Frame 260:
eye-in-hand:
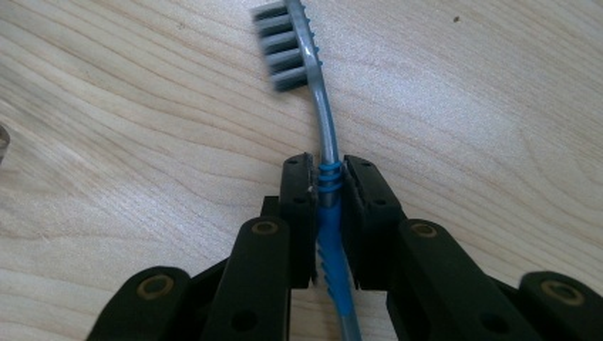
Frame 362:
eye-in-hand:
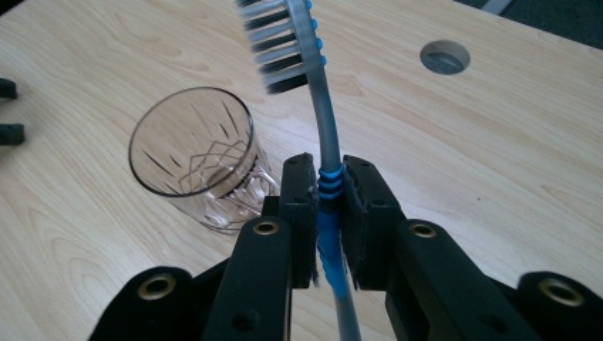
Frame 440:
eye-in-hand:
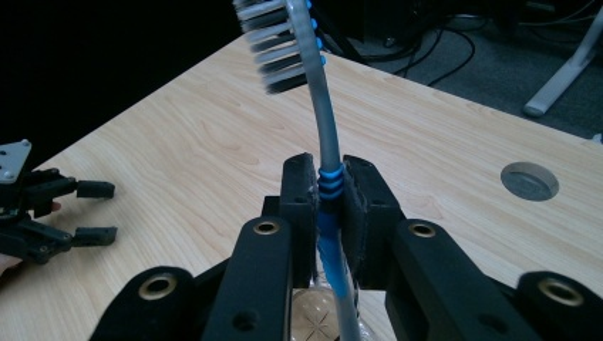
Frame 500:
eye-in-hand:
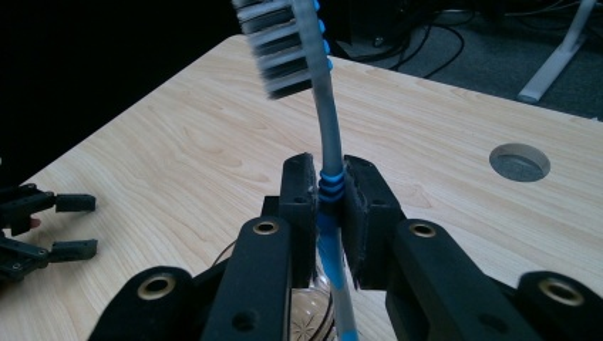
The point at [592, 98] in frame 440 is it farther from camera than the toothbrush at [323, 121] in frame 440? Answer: yes
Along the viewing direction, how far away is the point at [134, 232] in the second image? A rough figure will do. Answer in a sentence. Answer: I'd estimate 270 mm.
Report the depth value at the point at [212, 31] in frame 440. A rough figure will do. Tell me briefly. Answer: Around 674 mm.
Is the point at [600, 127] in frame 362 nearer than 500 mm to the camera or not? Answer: yes
